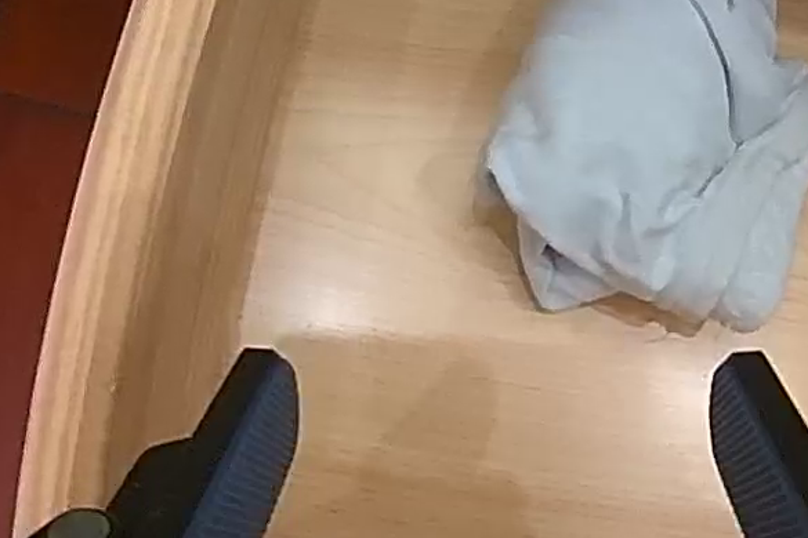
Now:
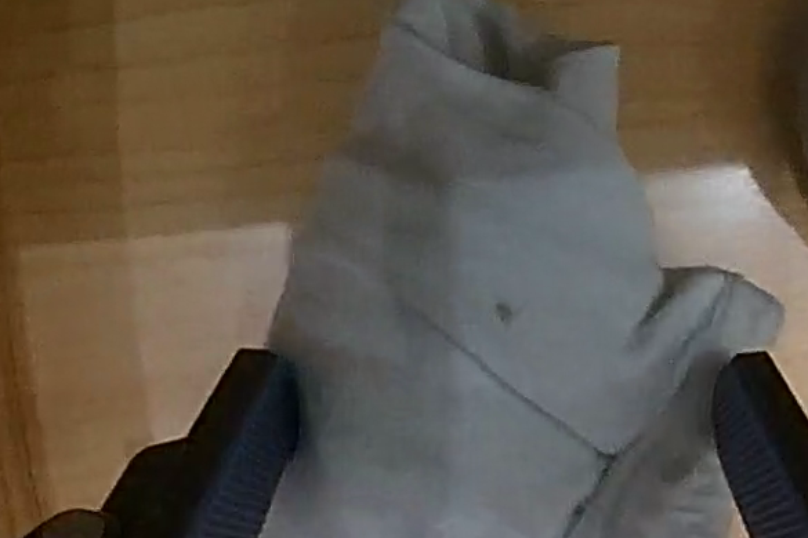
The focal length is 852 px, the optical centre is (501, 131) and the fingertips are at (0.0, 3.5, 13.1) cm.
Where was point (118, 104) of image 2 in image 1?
out of view
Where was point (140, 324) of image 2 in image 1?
[416, 7]
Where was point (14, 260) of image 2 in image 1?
out of view
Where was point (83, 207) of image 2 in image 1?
out of view
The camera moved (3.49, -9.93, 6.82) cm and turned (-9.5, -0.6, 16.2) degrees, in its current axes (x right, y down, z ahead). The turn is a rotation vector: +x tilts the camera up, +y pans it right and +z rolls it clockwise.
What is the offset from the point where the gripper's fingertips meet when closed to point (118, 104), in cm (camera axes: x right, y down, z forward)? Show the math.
Match in image 1: out of view, so can't triangulate
Depth ≈ 15.4 cm
Right of the camera ≈ -7.5 cm
Down from the camera ≈ -0.5 cm
From the fingertips = (right, down, depth) - fingertips = (-7.5, -0.5, 15.4) - (0.0, 3.5, 13.1) = (-7.5, -4.0, 2.3) cm
Would the fingertips close on that exact spot? no
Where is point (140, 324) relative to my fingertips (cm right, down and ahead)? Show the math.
Match in image 1: (416, 7)
Lens distortion: noticeable, but triangulation still works here
Without the rotation = (416, 7) rotated by (9.5, 0.6, -16.2) degrees = (369, -111)
Disparity in y = -111 - 324 = -435 px
Pixels from centre = -111 - 131 = -242 px
Depth = (focal length · move down - pixels from centre · move ahead) / disparity = (852 · (-9.93) - (-242) · 6.82) / (-435) = (-8460.36 - (-1650.44)) / (-435) = -6809.92 / (-435) = 15.7 cm
Right of the camera ≈ -7.3 cm
Down from the camera ≈ 3.9 cm
From the fingertips = (right, down, depth) - fingertips = (-7.3, 3.9, 15.7) - (0.0, 3.5, 13.1) = (-7.3, 0.4, 2.6) cm
Would the fingertips close on that exact spot? no
